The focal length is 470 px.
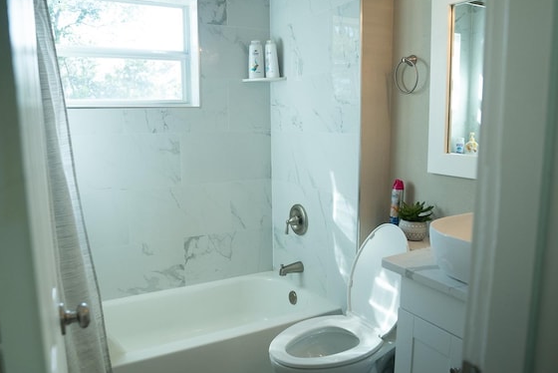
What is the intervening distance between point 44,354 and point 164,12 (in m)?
2.54

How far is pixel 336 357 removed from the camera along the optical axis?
1.90 m

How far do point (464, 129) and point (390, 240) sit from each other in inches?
22.7

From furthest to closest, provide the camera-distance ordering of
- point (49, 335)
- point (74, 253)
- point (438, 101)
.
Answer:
point (438, 101)
point (74, 253)
point (49, 335)

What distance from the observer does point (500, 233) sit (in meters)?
0.69

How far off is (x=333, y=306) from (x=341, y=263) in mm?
248

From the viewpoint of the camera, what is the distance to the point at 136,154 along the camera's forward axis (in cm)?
275

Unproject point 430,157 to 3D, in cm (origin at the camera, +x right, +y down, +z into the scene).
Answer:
(69, -13, 214)

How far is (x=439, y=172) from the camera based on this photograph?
6.90 feet

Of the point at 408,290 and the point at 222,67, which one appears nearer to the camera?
the point at 408,290

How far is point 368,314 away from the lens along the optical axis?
217 centimetres

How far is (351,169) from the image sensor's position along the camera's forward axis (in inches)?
93.7

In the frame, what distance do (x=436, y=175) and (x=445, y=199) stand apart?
12cm

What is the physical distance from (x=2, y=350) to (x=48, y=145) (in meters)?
0.89

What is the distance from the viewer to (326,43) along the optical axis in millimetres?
2496

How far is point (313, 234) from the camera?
277 centimetres

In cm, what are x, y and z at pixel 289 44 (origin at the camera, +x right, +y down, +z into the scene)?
(6, -84, 282)

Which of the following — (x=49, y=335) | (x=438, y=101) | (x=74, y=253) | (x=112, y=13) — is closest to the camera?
(x=49, y=335)

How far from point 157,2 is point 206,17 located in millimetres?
296

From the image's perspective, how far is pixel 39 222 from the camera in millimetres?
819

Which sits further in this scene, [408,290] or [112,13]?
[112,13]

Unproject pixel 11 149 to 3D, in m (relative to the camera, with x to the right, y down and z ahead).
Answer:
(-0.37, -0.05, 0.66)

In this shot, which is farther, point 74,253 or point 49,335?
point 74,253
